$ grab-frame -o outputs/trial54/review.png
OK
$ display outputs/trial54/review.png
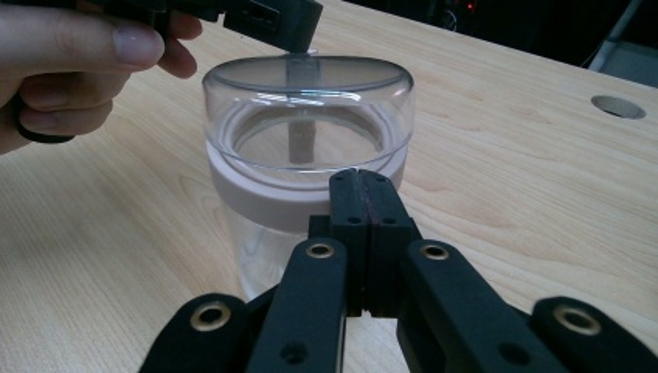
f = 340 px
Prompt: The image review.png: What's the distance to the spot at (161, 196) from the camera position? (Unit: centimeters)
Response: That's 23.5 cm.

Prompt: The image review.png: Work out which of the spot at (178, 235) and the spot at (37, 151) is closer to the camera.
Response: Closer: the spot at (178, 235)

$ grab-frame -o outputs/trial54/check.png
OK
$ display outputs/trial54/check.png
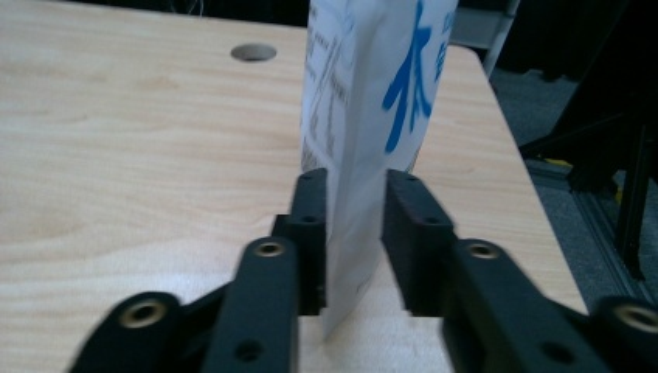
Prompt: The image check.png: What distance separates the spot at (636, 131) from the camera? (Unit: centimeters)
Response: Around 97.0 cm.

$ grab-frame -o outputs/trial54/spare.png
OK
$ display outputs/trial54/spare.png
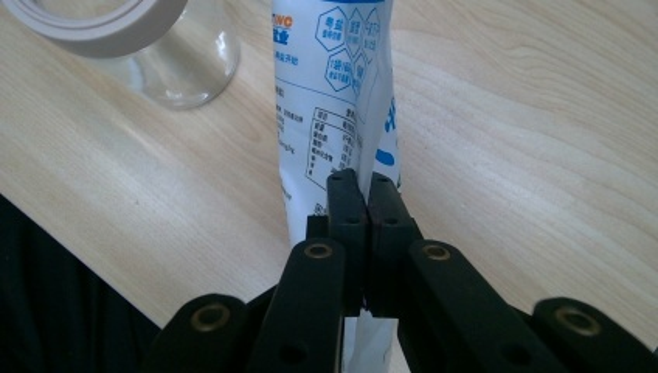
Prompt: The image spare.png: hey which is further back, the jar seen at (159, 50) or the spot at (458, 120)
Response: It's the spot at (458, 120).

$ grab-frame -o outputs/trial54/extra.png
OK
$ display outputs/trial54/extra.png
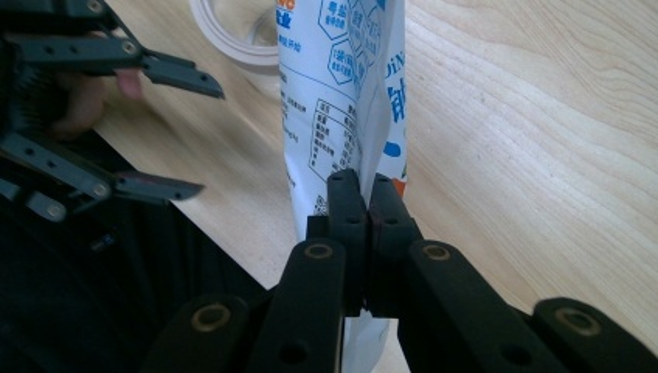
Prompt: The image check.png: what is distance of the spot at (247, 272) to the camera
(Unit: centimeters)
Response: The camera is 6.3 cm from the spot at (247, 272).

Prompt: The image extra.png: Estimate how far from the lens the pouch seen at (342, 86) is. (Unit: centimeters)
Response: Around 13.0 cm.

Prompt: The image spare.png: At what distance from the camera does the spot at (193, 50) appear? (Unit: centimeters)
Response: Maybe 17.8 cm.

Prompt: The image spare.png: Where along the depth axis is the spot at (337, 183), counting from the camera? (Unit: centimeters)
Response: The spot at (337, 183) sits about 10.7 cm away.

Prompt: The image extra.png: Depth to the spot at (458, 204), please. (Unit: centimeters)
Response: It's roughly 25.1 cm from the lens.

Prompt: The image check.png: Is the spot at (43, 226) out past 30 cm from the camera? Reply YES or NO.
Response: NO

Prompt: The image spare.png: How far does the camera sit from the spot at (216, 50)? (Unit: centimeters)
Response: Roughly 19.7 cm from the viewpoint.

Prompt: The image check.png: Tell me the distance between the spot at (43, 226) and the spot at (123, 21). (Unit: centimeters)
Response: About 32.9 cm.

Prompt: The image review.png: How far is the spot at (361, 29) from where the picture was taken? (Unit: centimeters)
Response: The depth is 50.3 cm.

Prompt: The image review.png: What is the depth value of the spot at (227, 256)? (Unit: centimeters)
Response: That's 20.1 cm.

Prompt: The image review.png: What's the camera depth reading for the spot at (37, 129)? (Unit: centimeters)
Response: It's about 15.6 cm away.

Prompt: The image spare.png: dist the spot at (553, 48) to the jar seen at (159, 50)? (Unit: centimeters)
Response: Somewhere around 24.1 cm.

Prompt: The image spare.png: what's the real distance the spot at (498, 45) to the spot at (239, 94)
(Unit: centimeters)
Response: Estimated: 17.7 cm.

